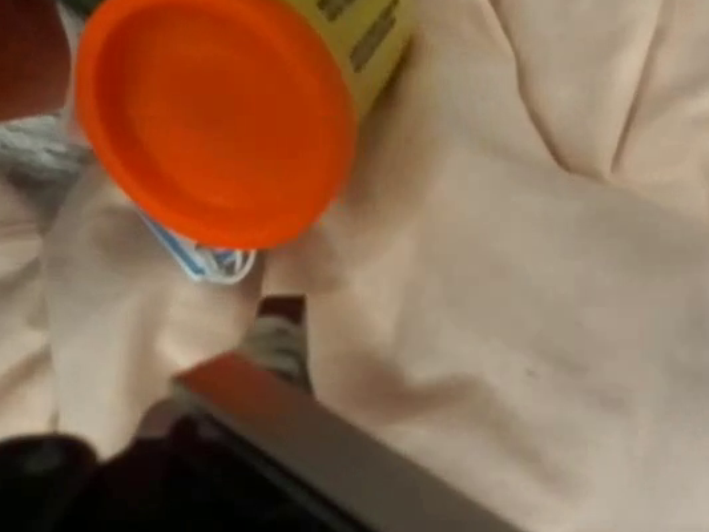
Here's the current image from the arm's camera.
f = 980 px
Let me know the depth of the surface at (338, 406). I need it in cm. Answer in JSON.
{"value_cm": 18.0}
